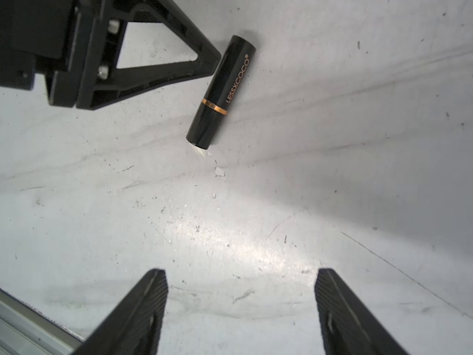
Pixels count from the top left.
In the plane normal to the approach direction, the tool must move to align with the glossy black lipstick tube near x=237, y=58 by 0 cm left and 7 cm up.
For the fingertips to be even with the glossy black lipstick tube, the arm must advance 12 cm.
